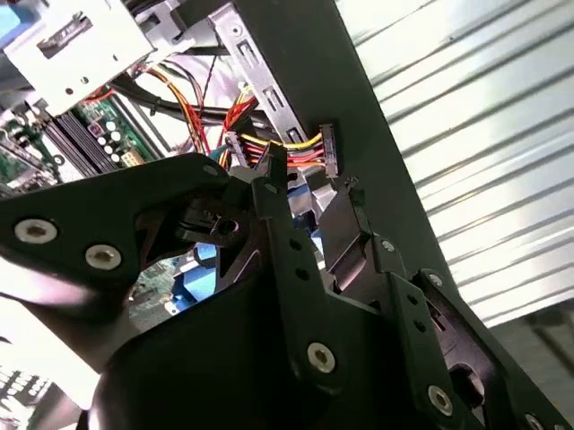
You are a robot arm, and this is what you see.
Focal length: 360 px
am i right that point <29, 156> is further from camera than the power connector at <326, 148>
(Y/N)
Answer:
Y
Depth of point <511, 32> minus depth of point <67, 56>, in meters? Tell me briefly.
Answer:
The extra depth of point <511, 32> over point <67, 56> is 0.145 metres.
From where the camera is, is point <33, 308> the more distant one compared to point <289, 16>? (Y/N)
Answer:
N
